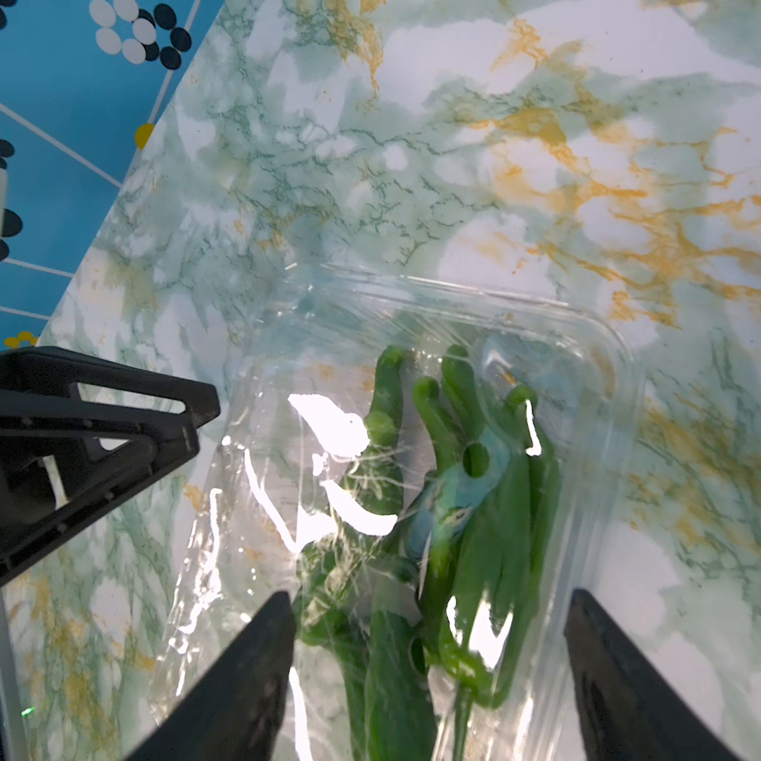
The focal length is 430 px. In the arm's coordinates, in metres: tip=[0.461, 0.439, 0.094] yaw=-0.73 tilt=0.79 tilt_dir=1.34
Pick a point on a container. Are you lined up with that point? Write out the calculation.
Container: at (430, 585)
Spot straight below the gripper: (475, 577)
Gap right in the image ≈ -0.015 m
Gap up in the image ≈ -0.004 m
Image right, in the arm's axes = (cos(yaw), sin(yaw)) = (cos(-0.73), sin(-0.73)) = (0.745, -0.667)
Image up, in the arm's axes = (-sin(yaw), cos(yaw)) = (0.667, 0.745)
Move = gap right × image right + gap up × image up = -0.015 × (0.745, -0.667) + (-0.004) × (0.667, 0.745) = (-0.014, 0.007) m
Goal = tip + move = (0.461, 0.439) + (-0.014, 0.007) = (0.447, 0.446) m
Distance to move = √((-0.014)² + 0.007²) = 0.016 m
Lined up (within 0.02 m)? 0.016 < 0.02, so yes
